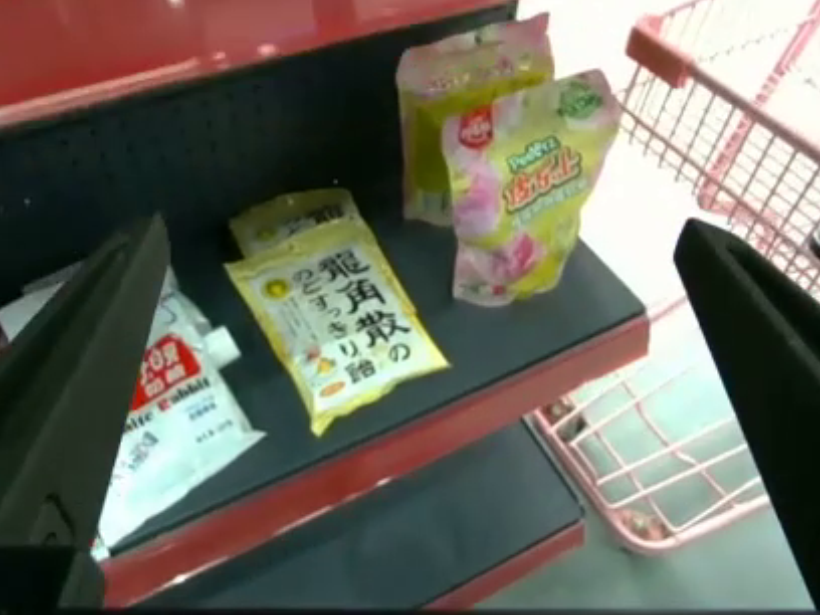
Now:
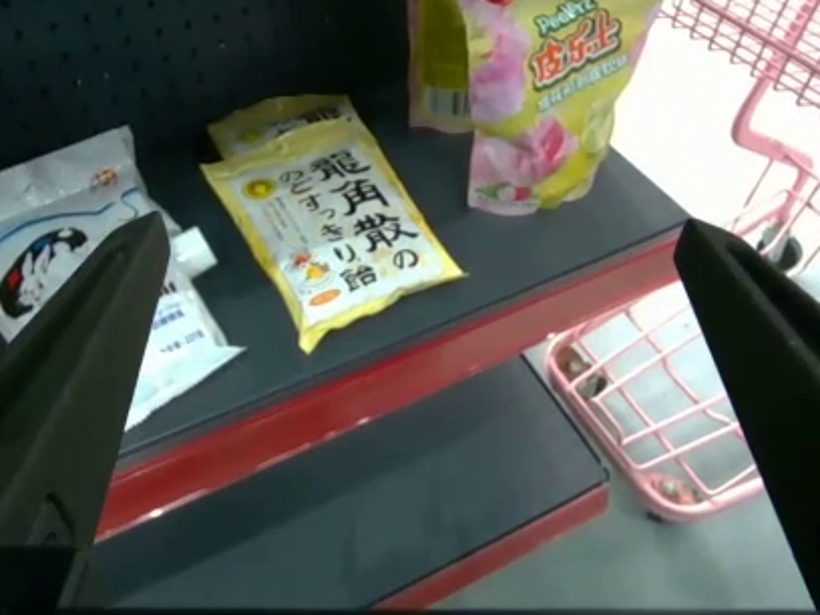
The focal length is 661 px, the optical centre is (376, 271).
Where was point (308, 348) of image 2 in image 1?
[319, 432]
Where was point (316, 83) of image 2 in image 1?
[322, 177]
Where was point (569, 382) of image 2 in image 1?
[551, 426]
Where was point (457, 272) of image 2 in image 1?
[443, 363]
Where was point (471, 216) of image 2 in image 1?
[456, 307]
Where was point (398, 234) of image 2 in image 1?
[394, 329]
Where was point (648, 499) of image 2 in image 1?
[619, 535]
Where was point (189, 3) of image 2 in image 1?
[216, 127]
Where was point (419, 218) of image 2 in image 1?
[411, 313]
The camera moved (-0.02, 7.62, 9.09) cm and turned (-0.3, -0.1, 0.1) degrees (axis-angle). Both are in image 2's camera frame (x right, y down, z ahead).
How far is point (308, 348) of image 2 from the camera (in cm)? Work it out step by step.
Same point in image 1: (319, 432)
Lens distortion: small
With the camera's turn undone = (319, 432) rotated by (0.3, 0.1, -0.1) degrees = (321, 428)
Parallax in y = 428 - 348 = 80 px
Pixels from centre = 428 - 271 = 157 px
Depth = (focal length · move down - pixels from centre · move ahead) / parallax = (661 · 7.62 - 157 · 9.09) / 80 = (5036.82 - 1427.13) / 80 = 3609.69 / 80 = 45.1 cm
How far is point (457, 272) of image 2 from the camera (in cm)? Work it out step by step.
Same point in image 1: (443, 363)
Lens distortion: small
With the camera's turn undone = (443, 363) rotated by (0.3, 0.1, -0.1) degrees = (444, 359)
Parallax in y = 359 - 272 = 87 px
Pixels from centre = 359 - 271 = 88 px
Depth = (focal length · move down - pixels from centre · move ahead) / parallax = (661 · 7.62 - 88 · 9.09) / 87 = (5036.82 - 799.92) / 87 = 4236.9 / 87 = 48.7 cm
